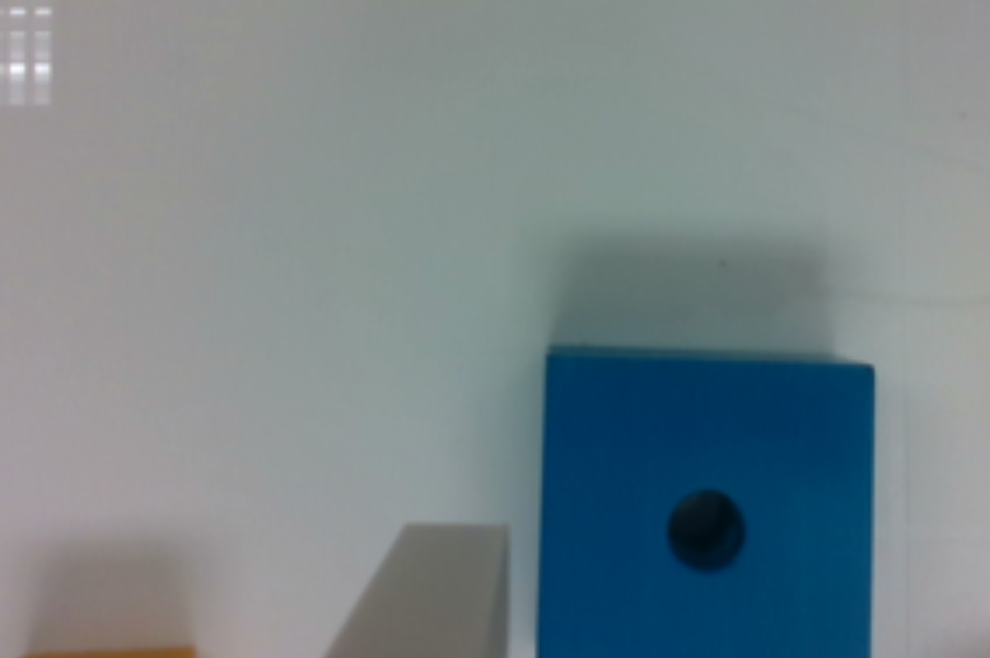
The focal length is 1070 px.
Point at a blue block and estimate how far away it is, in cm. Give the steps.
Location: (753, 600)
Edge pixels: (543, 521), (872, 521)
Size in pixels = 872 - 543 = 329 px
Real size ~ 6.8 cm
Depth = focal length * real size / size in pixels = 1070 * 6.8 / 329 = 22.1 cm
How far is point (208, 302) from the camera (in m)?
0.25
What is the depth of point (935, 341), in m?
0.25
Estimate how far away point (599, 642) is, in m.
0.22
